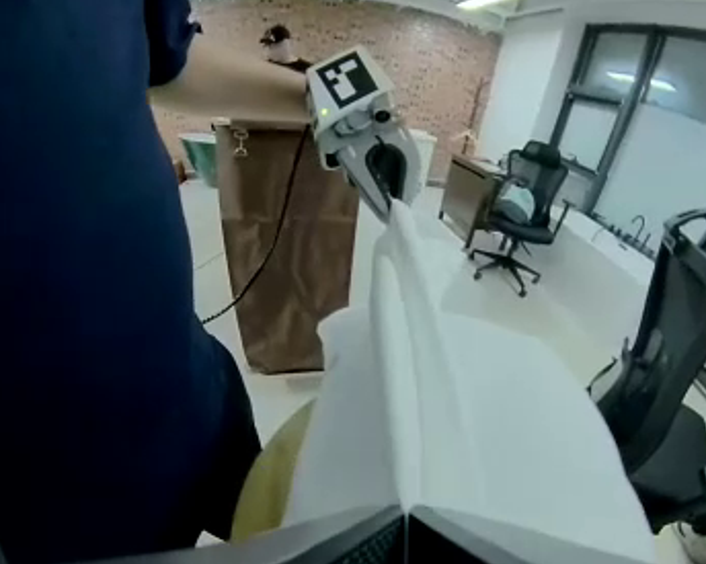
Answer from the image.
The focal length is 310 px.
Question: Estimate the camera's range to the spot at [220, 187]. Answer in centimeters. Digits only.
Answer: 86.4

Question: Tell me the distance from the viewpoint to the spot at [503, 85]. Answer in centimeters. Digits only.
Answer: 370.0

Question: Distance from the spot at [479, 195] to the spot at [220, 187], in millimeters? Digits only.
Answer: 2357

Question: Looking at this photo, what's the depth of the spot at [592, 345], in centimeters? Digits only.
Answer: 175.6

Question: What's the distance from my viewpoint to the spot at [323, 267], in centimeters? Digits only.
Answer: 100.2

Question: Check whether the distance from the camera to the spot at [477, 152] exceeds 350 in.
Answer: no

